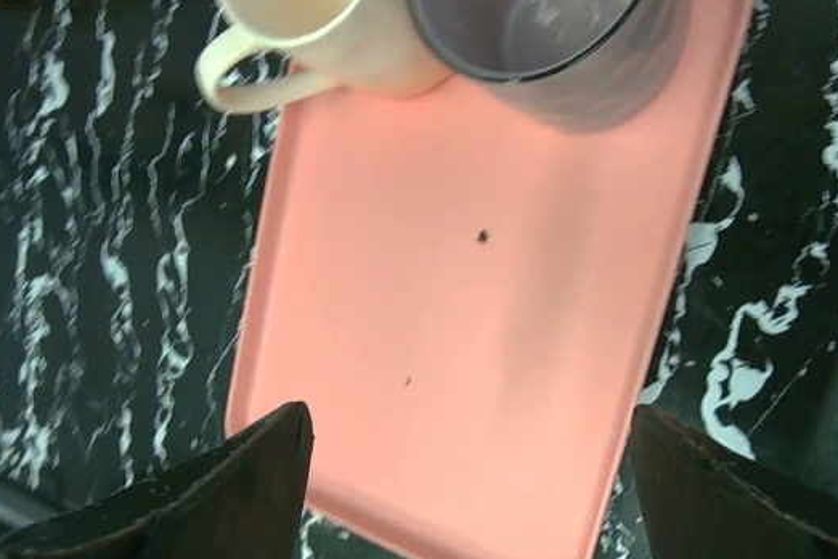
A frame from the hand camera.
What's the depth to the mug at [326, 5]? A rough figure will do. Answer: 30 cm
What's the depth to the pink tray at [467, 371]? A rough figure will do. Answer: 31 cm
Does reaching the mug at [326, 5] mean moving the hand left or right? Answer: left
